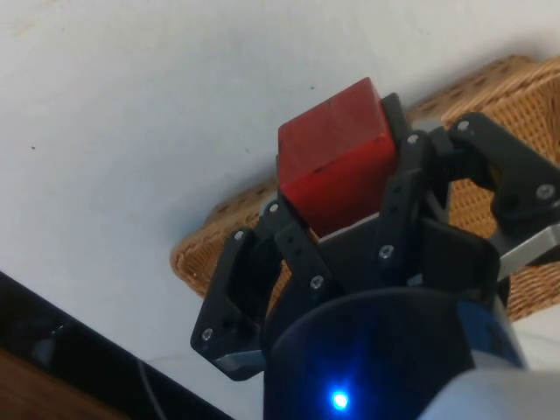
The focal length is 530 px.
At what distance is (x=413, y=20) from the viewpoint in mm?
404

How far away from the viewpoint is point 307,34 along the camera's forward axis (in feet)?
1.34

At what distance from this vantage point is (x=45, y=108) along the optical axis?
0.45 metres

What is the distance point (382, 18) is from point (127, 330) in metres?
0.49

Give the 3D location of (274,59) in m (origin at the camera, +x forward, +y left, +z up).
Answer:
(0.424, 0.006, 0.127)

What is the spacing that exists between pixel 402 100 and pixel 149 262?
0.33 metres

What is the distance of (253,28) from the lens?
0.41 meters

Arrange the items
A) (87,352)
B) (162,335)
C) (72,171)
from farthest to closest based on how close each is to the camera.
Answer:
(87,352) > (162,335) > (72,171)

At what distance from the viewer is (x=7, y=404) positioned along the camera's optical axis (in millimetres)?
895

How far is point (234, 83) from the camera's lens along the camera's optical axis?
1.436 ft

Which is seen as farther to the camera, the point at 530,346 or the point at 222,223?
the point at 530,346

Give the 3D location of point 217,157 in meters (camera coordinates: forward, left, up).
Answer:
(0.493, 0.060, 0.057)

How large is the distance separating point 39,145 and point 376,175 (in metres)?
0.39

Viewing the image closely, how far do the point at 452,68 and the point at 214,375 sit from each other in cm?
54.2

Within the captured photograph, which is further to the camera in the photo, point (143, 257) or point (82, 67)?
point (143, 257)

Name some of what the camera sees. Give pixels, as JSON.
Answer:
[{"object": "cube", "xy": [335, 167]}]

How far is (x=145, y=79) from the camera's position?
1.422 feet

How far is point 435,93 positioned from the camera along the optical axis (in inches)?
17.65
